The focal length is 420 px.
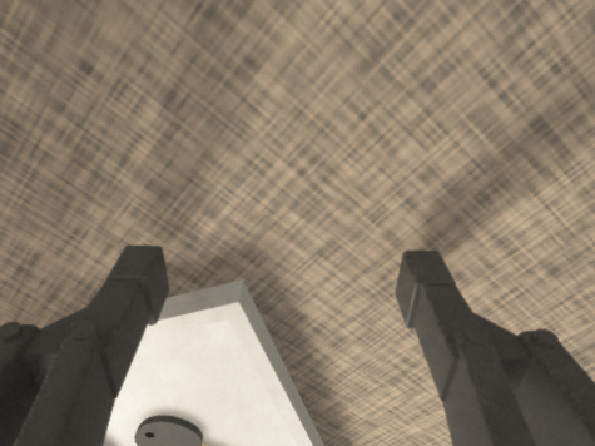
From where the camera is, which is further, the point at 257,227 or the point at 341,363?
the point at 341,363

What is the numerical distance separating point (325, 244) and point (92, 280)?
2.94 inches

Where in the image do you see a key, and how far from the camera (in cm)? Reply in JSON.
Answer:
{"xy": [179, 441], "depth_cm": 16.8}

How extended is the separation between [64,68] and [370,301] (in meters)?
0.11

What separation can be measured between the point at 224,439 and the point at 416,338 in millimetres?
91

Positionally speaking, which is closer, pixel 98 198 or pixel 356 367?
pixel 98 198

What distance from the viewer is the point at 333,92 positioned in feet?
0.33

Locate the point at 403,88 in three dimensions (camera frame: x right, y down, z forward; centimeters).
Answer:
(2.5, -3.2, 9.9)

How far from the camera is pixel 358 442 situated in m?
0.18

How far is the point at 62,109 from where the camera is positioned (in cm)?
10.3

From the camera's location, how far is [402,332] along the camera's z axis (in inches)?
5.61

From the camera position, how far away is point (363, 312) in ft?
0.45

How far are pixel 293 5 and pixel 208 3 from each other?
0.02 metres

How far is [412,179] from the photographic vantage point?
112mm

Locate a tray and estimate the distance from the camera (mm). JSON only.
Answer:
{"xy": [214, 387], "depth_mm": 154}

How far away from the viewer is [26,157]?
0.11 metres

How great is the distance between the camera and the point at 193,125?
10.5 centimetres

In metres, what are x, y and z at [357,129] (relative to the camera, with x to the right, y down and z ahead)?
(0.015, -0.023, 0.105)
